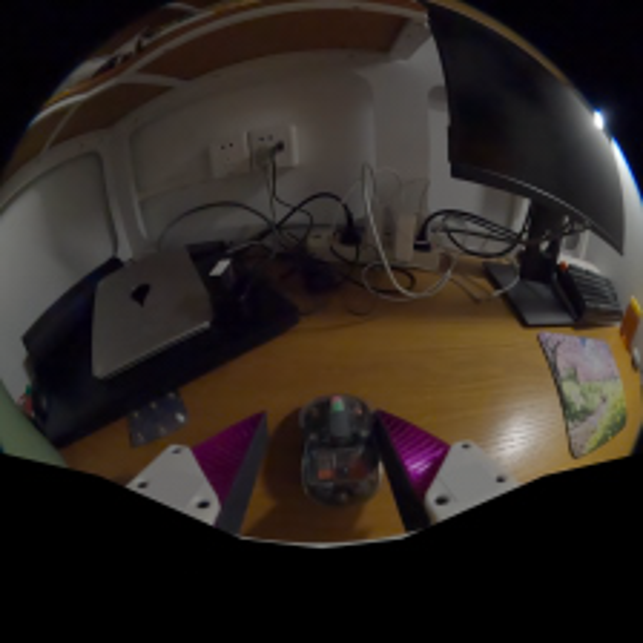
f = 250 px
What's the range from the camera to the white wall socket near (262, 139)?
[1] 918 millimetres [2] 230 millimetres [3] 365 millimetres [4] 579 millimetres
3
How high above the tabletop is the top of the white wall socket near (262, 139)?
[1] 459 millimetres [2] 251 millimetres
2
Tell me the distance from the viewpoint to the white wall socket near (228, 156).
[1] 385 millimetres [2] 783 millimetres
1
